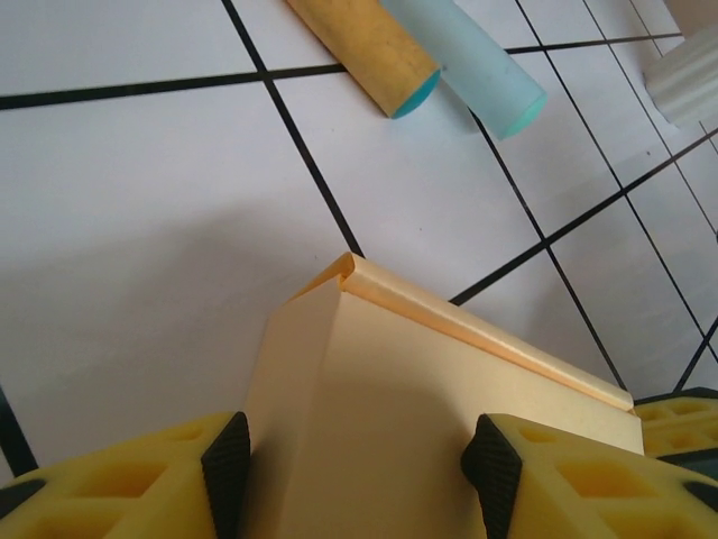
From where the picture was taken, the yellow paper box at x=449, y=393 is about ten centimetres away.
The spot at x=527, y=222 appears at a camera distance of twenty centimetres.
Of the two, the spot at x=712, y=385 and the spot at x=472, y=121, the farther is the spot at x=712, y=385.
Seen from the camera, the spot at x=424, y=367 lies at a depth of ten centimetres.
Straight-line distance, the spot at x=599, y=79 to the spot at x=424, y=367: thirty centimetres.
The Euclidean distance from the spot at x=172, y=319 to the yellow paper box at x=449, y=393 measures seven centimetres.
